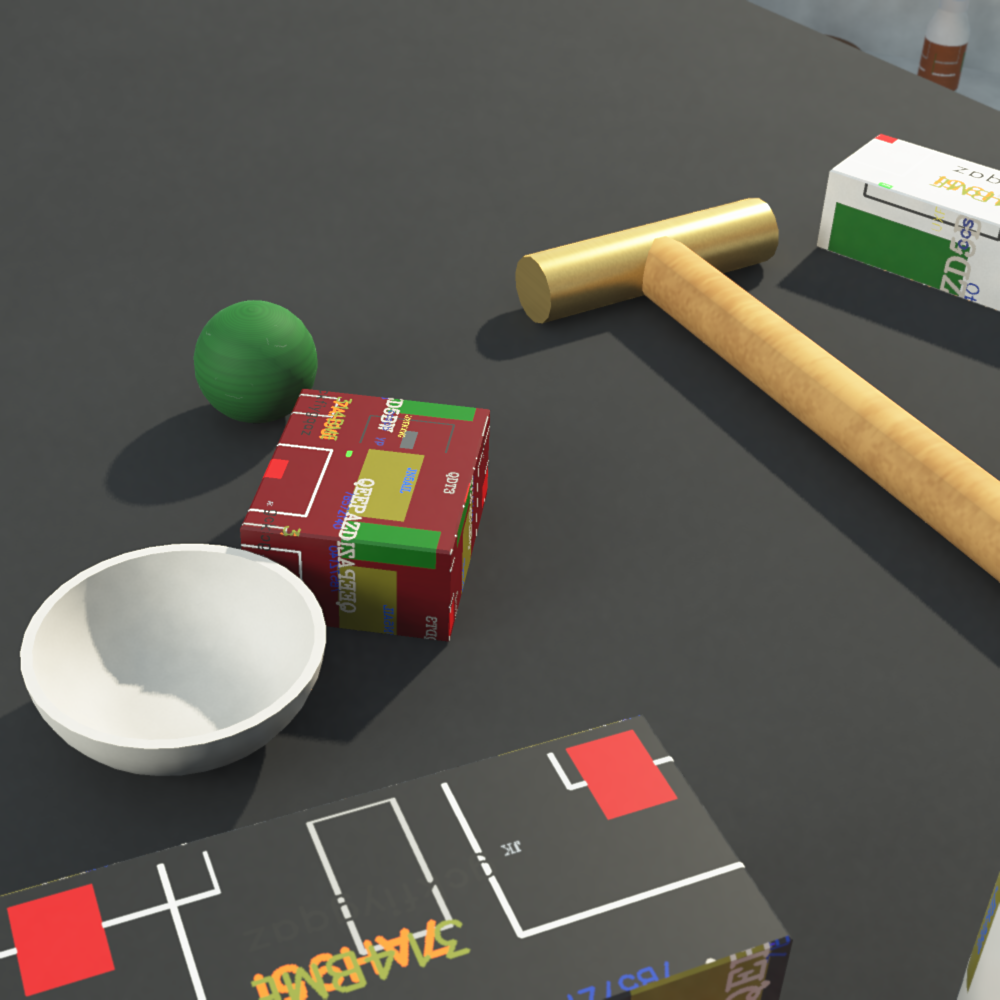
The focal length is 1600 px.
1. I want to know how far the surface at 554,565 is from the camera. Use m. Number only.
0.511
2. How long would a straight line from the surface at 840,450 to the bowl at 174,657 be (m)? Number only.
0.238
3. At what distance from the camera does the bowl at 174,657 appear (m)? Number only.
0.466
